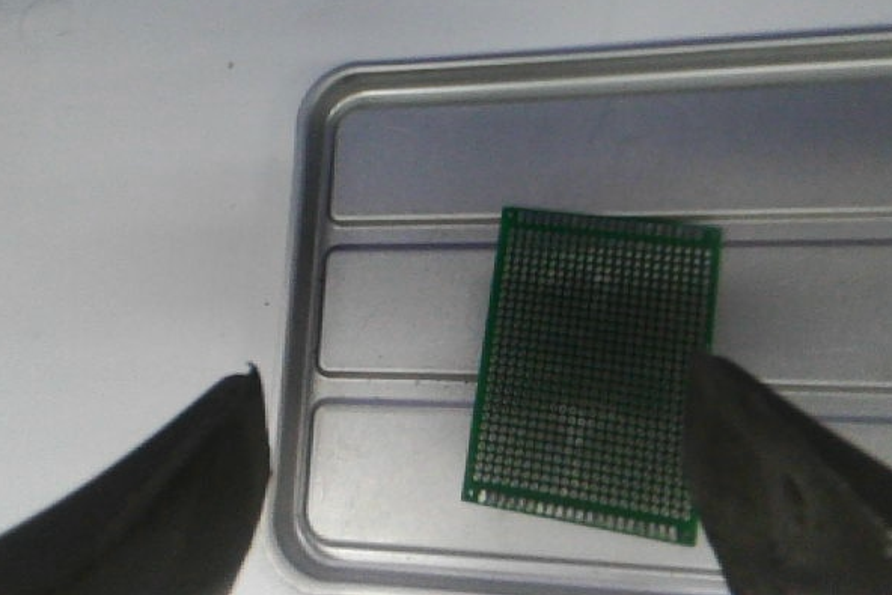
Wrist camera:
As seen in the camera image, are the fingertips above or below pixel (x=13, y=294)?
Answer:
below
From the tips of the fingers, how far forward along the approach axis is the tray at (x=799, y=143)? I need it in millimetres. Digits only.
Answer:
104
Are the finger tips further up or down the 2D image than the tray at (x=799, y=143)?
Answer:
down
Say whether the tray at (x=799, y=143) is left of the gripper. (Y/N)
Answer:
N
